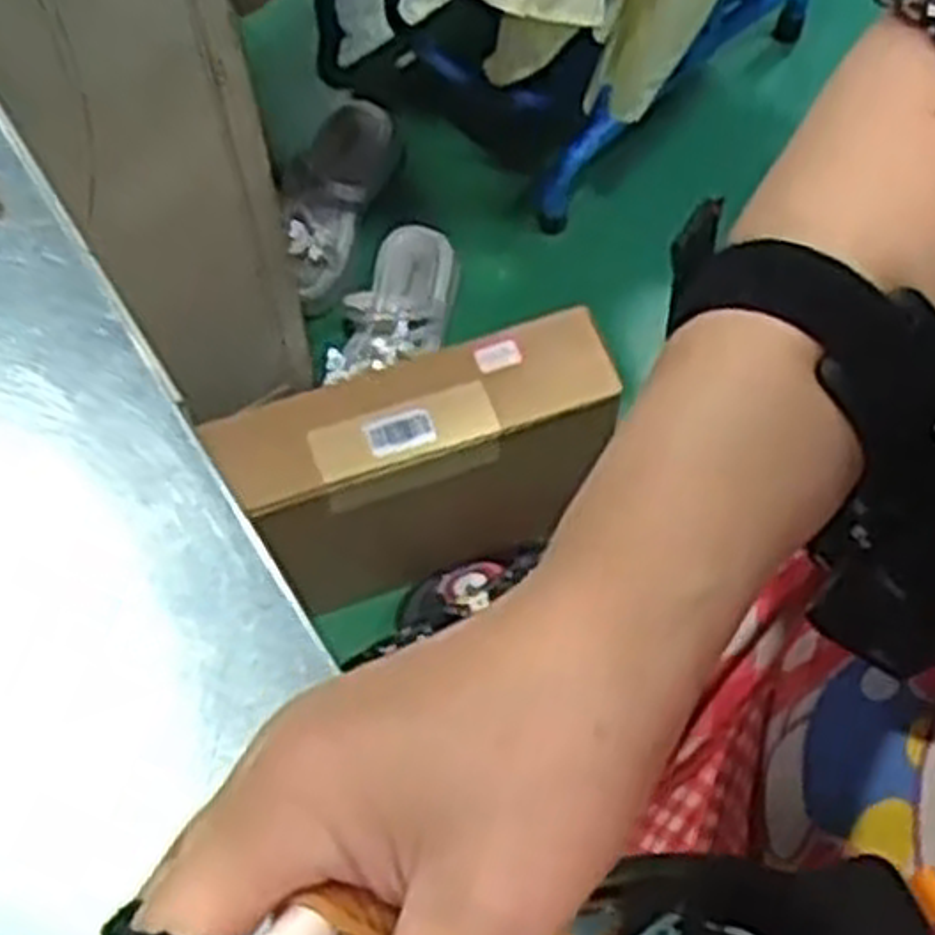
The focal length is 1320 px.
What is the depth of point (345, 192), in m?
1.280
